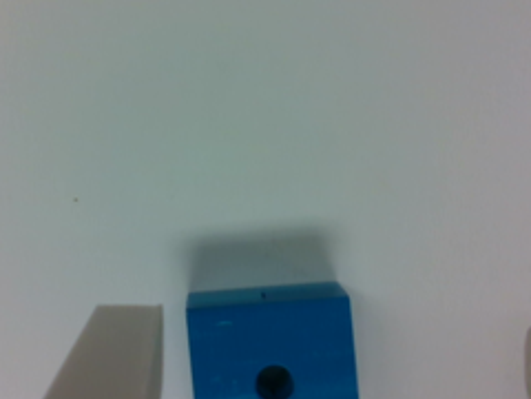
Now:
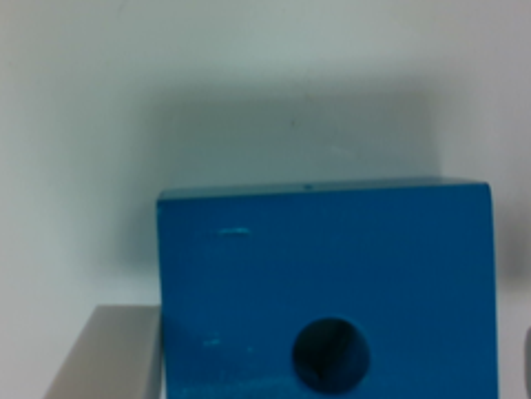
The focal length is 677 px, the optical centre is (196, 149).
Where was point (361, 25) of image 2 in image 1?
[306, 205]
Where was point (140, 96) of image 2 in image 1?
[191, 245]
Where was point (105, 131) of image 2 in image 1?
[173, 264]
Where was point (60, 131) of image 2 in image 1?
[150, 264]
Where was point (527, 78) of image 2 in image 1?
[394, 231]
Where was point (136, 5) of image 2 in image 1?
[188, 197]
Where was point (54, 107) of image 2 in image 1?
[146, 251]
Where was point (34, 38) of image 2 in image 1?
[135, 215]
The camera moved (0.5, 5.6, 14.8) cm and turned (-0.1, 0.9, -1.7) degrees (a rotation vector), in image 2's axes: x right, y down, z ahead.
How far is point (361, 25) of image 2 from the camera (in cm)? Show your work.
Match in image 1: (306, 205)
Lens distortion: small
Without the rotation = (306, 205) rotated by (0.1, -0.9, 1.7) degrees = (293, 207)
Parallax in y = 207 − 25 = 182 px
Pixels from centre = 207 − 149 = 58 px
Depth = (focal length × move down − pixels from centre × move ahead) / parallax = (677 × 5.6 − 58 × 14.8) / 182 = (3791.2 − 858.4) / 182 = 2932.8 / 182 = 16.1 cm
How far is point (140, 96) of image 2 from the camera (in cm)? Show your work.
Match in image 1: (191, 245)
Lens distortion: small
Without the rotation = (191, 245) rotated by (0.1, -0.9, 1.7) degrees = (178, 243)
Parallax in y = 243 − 96 = 147 px
Pixels from centre = 243 − 149 = 94 px
Depth = (focal length × move down − pixels from centre × move ahead) / parallax = (677 × 5.6 − 94 × 14.8) / 147 = (3791.2 − 1391.2) / 147 = 2400 / 147 = 16.3 cm
